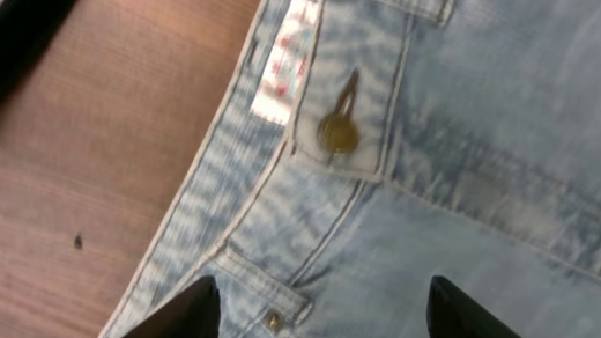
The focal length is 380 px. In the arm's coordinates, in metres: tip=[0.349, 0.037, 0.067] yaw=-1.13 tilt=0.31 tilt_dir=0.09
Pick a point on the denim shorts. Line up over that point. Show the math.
Denim shorts: at (512, 185)
Going straight down, the gripper lands at: (305, 206)
Gap right in the picture: about 0.102 m
Gap up in the picture: about 0.007 m
Picture right, in the arm's axes = (cos(yaw), sin(yaw)) = (cos(-1.13), sin(-1.13)) = (0.427, -0.904)
Picture up, in the arm's axes = (-sin(yaw), cos(yaw)) = (0.904, 0.427)
Move = gap right * picture right + gap up * picture up = 0.102 * (0.427, -0.904) + 0.007 * (0.904, 0.427) = (0.050, -0.089) m
Goal = tip + move = (0.349, 0.037) + (0.050, -0.089) = (0.399, -0.052) m
Distance to move = sqrt(0.050^2 + (-0.089)^2) = 0.102 m
Lined up already (within 0.02 m)? 0.102 >= 0.02, so no
